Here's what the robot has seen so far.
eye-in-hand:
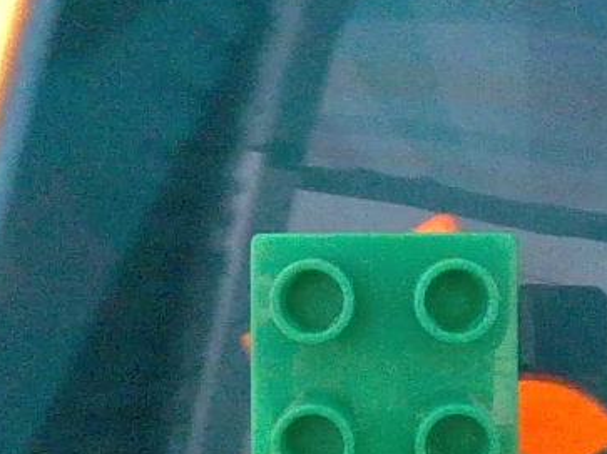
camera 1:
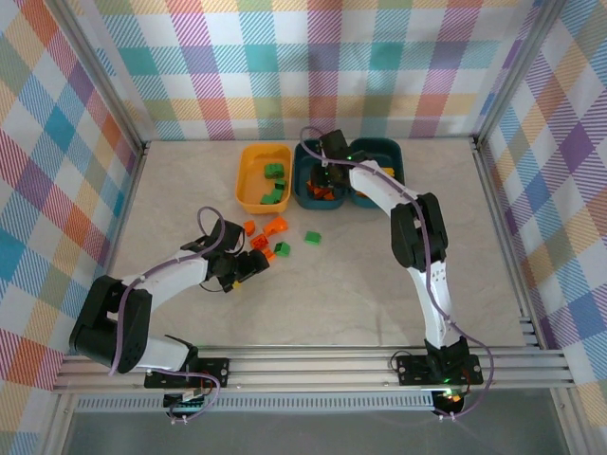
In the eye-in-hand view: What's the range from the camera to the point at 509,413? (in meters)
0.070 metres
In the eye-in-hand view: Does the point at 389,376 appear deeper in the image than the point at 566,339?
Nope
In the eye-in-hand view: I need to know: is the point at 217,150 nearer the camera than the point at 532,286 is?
Nope
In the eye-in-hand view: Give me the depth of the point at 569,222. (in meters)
0.146 metres
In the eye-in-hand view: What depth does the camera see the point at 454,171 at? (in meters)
0.158 metres
